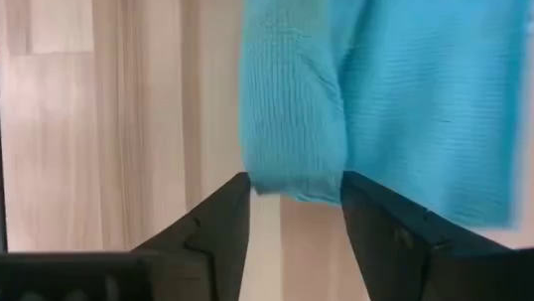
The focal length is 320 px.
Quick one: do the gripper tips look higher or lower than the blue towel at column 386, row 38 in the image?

lower

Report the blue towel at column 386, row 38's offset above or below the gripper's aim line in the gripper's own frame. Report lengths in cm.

up: 4.6 centimetres

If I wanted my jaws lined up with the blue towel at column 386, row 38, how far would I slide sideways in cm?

right: 3.1 centimetres

